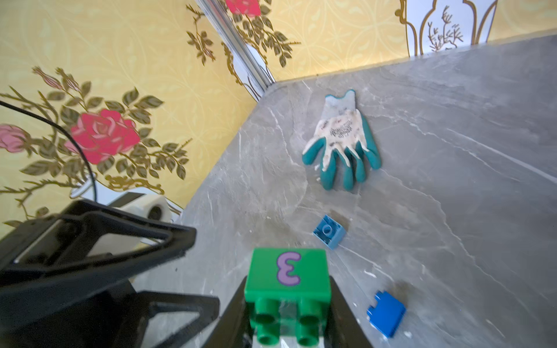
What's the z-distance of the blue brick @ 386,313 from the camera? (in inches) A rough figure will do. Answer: 7 inches
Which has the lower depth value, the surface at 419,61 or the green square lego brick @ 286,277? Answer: the green square lego brick @ 286,277
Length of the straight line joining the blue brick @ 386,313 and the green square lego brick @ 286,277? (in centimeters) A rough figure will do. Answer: 17 centimeters
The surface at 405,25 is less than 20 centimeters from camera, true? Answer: no
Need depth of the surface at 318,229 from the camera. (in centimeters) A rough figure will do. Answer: 28 centimeters
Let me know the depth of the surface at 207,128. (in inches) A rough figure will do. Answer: 24 inches
